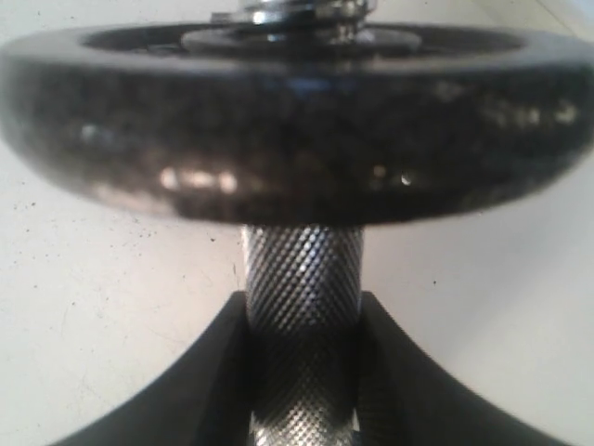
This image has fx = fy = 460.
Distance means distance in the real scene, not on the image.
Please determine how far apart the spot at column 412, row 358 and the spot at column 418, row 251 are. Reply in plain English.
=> ~9.5 centimetres
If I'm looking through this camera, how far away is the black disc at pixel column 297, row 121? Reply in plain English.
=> Close to 5.9 centimetres.
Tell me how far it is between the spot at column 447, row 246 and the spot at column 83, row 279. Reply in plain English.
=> I get 12.9 centimetres.
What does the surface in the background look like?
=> It is a pale, smooth surface with small dark specks and scratches.
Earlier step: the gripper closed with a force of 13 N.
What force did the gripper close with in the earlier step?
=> The gripper closed with a force of 13 N.
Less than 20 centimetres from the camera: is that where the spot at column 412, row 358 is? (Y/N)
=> Y
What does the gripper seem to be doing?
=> Gripping or reaching for a knurled metal handle
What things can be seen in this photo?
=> A black disc, a knurled metal rod, dark gripper fingers and a pale surface
